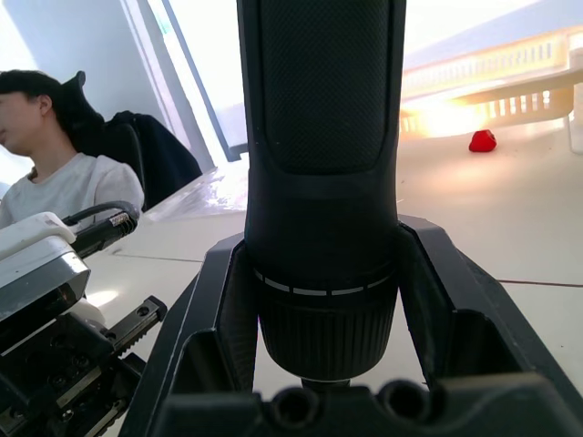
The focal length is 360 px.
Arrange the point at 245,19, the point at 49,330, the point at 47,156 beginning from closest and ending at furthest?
1. the point at 245,19
2. the point at 49,330
3. the point at 47,156

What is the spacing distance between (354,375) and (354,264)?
0.115 feet

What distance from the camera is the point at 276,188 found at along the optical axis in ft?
0.245

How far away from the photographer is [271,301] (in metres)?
0.087

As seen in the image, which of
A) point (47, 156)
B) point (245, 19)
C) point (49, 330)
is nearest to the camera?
point (245, 19)

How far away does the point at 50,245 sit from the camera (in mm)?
115

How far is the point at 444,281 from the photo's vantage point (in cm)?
6.4

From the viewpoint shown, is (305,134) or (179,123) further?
(179,123)

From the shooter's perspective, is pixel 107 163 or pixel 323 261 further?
pixel 107 163

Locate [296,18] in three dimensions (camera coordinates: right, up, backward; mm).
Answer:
(0, 36, -63)

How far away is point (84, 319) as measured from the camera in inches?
6.11

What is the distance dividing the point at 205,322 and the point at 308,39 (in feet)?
0.177

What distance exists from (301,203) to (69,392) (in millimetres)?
125

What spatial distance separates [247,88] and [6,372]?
136mm

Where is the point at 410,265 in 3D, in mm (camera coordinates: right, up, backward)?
(25, -10, -77)

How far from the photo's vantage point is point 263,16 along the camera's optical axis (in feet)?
0.213

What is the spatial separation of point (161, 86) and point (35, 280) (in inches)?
47.54

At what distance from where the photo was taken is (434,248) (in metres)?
0.073

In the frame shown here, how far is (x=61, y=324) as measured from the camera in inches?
5.58

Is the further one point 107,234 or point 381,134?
point 107,234

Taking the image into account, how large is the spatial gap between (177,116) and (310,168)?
1.256 meters

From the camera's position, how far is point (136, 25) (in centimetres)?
109.7

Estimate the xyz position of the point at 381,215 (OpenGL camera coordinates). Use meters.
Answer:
(0.019, 0.001, -0.078)
